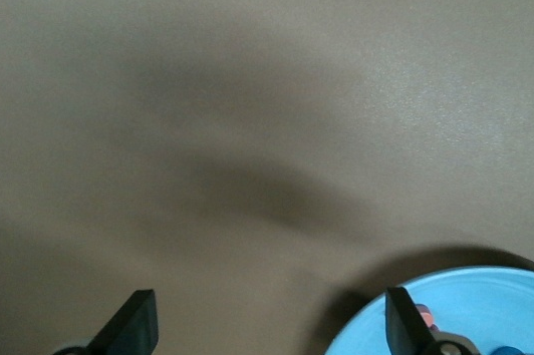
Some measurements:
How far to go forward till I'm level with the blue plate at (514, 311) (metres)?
Still 0.057m.
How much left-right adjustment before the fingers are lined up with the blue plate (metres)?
0.139m to the right to line up with the blue plate.
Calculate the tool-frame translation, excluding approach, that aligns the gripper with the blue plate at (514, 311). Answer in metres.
In the tool frame, pointing the fingers straight at the blue plate at (514, 311) calls for a shift of 0.139m to the right and 0.041m down.
